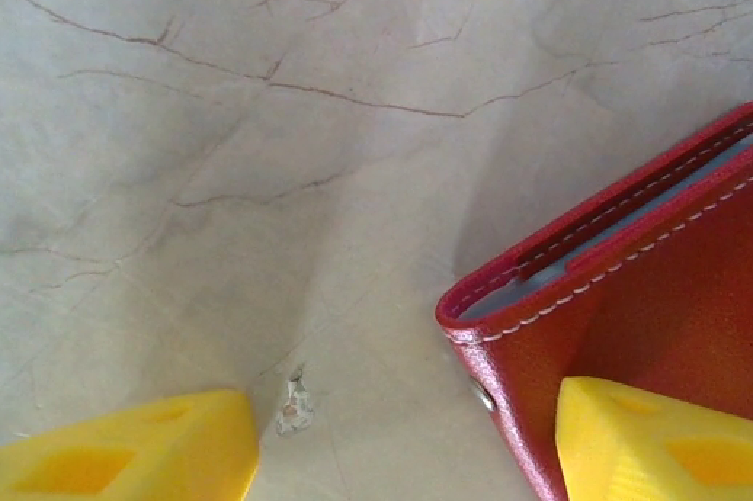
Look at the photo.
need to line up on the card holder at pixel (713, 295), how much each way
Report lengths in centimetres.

5.2 cm right, then 1.6 cm up.

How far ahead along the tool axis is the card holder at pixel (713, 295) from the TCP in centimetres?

0.8 cm.

